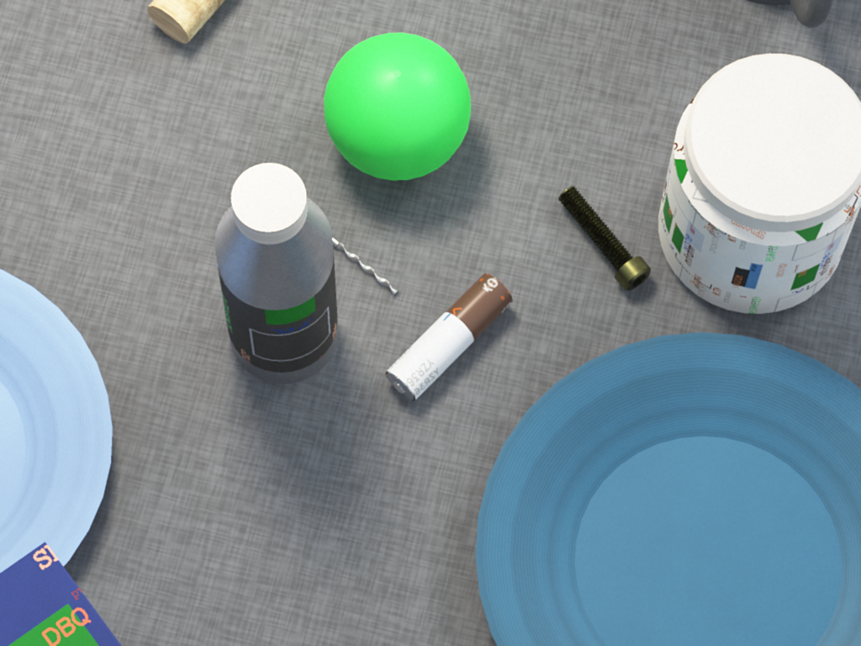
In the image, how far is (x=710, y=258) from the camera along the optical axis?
1205mm

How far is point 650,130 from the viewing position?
1284 mm

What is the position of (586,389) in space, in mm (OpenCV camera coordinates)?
(69, 29, 1219)

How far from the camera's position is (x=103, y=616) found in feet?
3.926

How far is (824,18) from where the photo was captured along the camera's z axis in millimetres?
1246

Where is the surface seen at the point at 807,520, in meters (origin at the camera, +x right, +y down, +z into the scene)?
(0.166, 0.087, 1.211)

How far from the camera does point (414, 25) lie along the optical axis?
1.302 metres

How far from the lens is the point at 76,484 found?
1.204m

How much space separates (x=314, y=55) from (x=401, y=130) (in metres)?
0.097

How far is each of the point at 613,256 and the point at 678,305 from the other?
37 millimetres

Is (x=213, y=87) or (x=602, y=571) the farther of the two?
(x=213, y=87)

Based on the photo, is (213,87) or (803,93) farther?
(213,87)

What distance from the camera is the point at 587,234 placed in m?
1.257

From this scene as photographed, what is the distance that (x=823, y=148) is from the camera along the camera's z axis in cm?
116.6

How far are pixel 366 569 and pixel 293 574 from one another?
0.032m

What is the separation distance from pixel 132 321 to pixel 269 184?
0.166 metres
